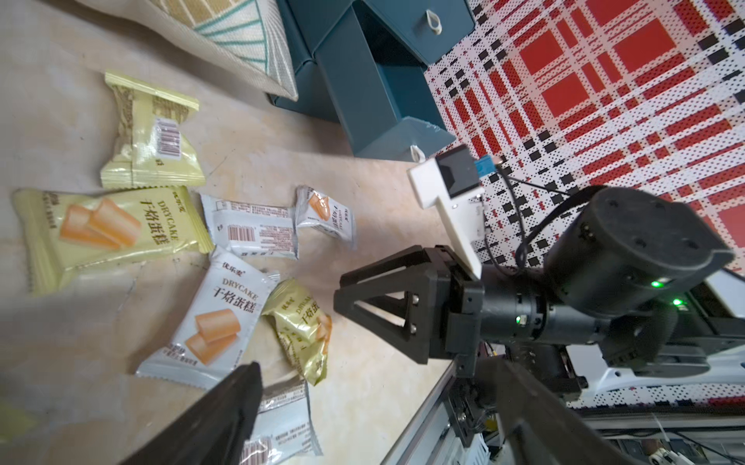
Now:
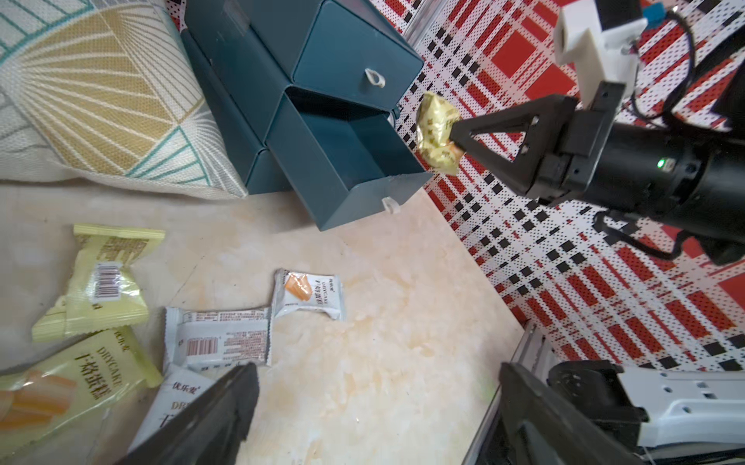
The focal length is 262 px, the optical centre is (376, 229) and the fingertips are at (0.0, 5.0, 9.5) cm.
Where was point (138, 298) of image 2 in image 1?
[196, 163]
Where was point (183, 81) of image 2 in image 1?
out of view
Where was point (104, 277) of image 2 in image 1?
[165, 134]
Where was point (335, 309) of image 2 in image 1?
[347, 236]
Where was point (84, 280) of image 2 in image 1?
[147, 133]
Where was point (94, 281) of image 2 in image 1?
[156, 136]
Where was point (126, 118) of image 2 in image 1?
out of view
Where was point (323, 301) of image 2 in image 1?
[338, 226]
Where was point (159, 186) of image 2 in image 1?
[219, 54]
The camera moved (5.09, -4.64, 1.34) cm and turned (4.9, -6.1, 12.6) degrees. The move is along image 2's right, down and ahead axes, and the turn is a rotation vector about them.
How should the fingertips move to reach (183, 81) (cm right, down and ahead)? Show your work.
In image 1: out of view, so can't triangulate
Estimated depth ≈ 21.2 cm
Right of the camera ≈ -15.7 cm
Down from the camera ≈ -11.2 cm
From the fingertips = (right, down, depth) - fingertips = (-15.7, -11.2, 21.2) - (0.0, 5.0, 9.5) = (-15.7, -16.2, 11.7) cm
Between the fingers? no
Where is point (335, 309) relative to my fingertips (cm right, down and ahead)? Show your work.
In image 1: (347, 236)
Lens distortion: small, but non-square pixels can throw off triangulation
Estimated depth ≈ 29.6 cm
Right of the camera ≈ -4.6 cm
Down from the camera ≈ 8.4 cm
From the fingertips = (right, down, depth) - fingertips = (-4.6, 8.4, 29.6) - (0.0, 5.0, 9.5) = (-4.6, 3.4, 20.1) cm
Between the fingers? no
